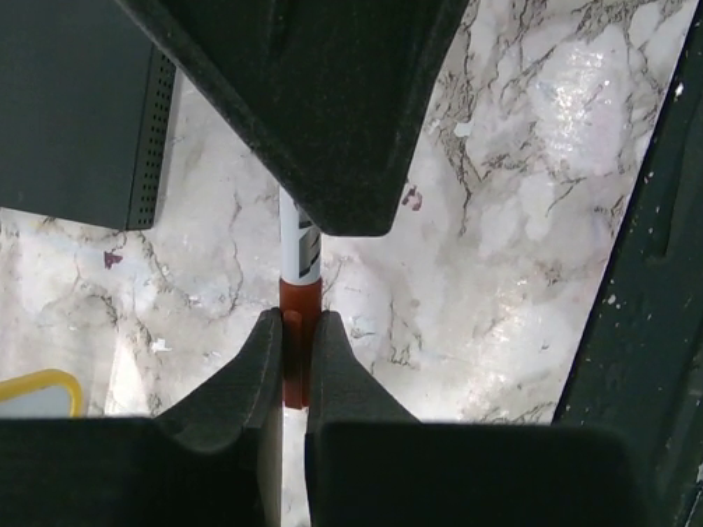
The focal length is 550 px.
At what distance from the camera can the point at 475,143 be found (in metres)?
0.230

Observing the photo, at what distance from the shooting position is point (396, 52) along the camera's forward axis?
7.5cm

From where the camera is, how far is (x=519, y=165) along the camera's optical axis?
229 mm

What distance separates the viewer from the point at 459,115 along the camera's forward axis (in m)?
0.229

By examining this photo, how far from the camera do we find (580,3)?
0.725ft

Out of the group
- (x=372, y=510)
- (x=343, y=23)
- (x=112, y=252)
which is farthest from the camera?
(x=112, y=252)

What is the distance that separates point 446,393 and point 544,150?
111 mm

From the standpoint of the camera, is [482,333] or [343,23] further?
[482,333]

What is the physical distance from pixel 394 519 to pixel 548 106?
0.224 metres

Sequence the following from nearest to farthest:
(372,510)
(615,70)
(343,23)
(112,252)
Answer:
(372,510)
(343,23)
(615,70)
(112,252)

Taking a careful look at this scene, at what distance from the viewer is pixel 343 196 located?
0.087m

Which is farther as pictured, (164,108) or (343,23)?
(164,108)

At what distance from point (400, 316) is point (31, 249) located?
176 millimetres

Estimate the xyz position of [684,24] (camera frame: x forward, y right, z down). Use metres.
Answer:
(0.218, 0.131, -0.094)

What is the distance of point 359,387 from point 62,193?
0.184 metres

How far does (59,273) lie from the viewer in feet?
0.827

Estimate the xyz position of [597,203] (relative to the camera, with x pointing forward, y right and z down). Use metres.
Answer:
(0.227, 0.101, -0.025)

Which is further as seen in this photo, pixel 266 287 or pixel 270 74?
pixel 266 287

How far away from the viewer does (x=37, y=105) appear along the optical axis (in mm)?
219

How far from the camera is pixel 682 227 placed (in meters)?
0.226

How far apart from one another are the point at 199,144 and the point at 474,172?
4.74 inches

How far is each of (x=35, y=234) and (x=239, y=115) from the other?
22.2 cm

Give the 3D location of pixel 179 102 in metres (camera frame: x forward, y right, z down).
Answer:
(0.239, -0.077, -0.072)
